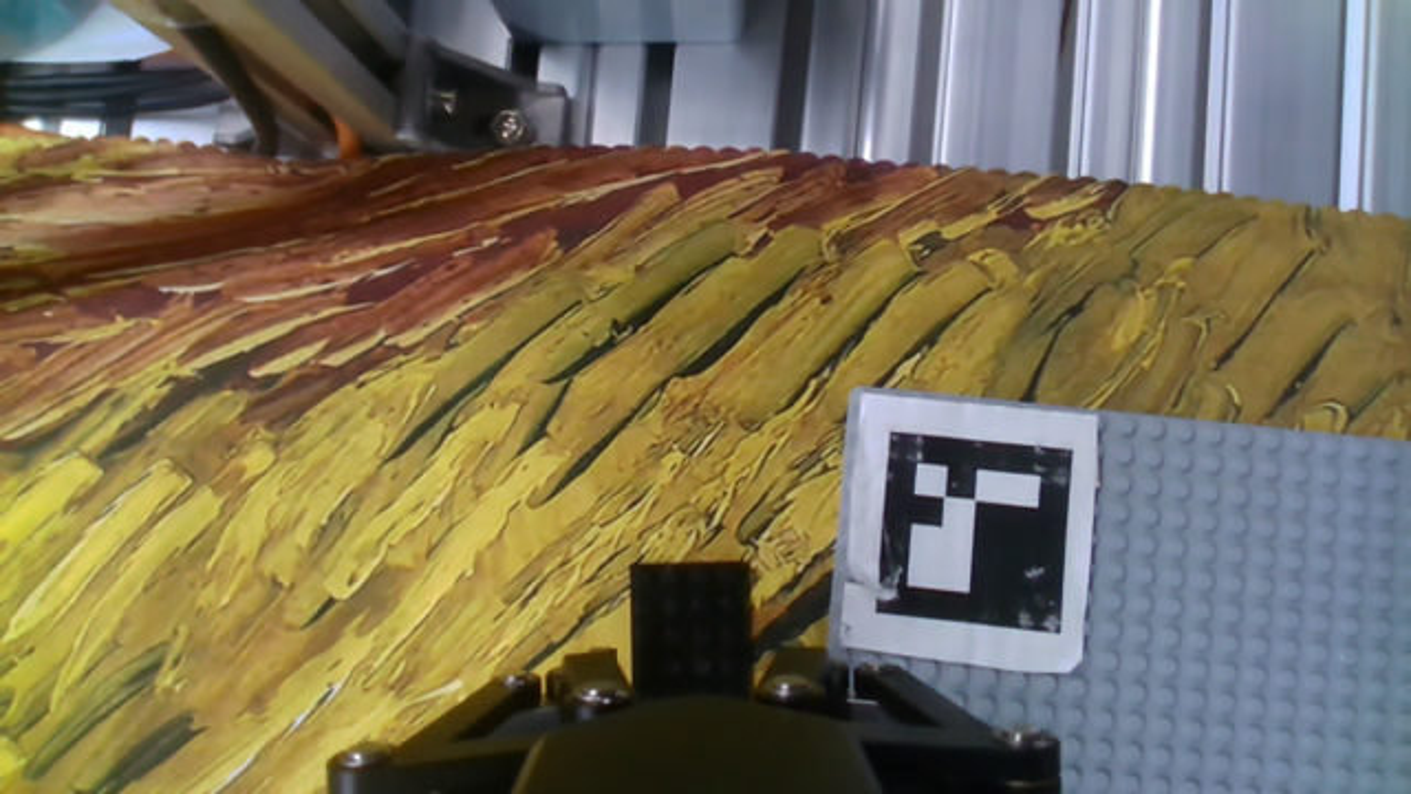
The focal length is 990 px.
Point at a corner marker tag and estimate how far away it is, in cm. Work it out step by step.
Location: (973, 470)
Edges: (955, 661), (976, 402)
Apparent span = sqrt((976 - 955)^2 + (661 - 402)^2) = 260 px
Real span: about 7.1 cm
Distance from the camera = focal length * real span / apparent span = 990 * 7.1 / 260 = 27.0 cm
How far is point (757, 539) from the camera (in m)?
0.278
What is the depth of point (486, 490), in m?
0.281
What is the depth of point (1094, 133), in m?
0.285
